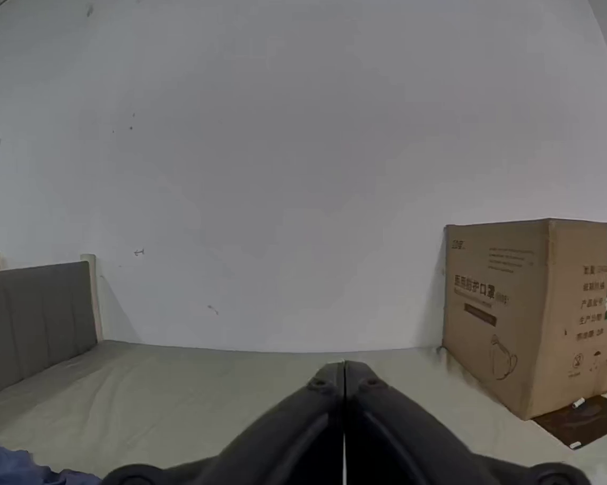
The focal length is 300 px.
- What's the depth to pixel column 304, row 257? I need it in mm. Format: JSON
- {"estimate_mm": 1132}
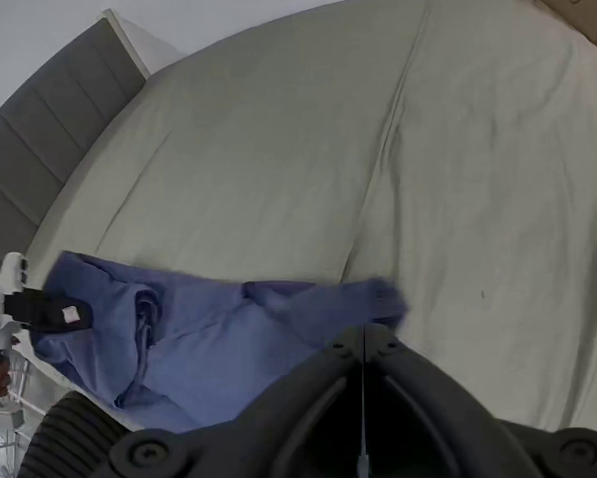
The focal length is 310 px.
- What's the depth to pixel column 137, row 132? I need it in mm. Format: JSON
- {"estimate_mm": 748}
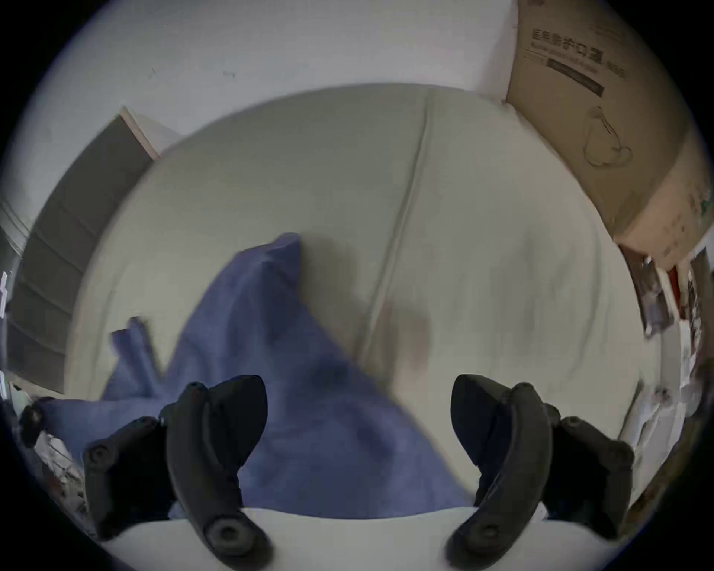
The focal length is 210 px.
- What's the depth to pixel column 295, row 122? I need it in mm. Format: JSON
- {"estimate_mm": 306}
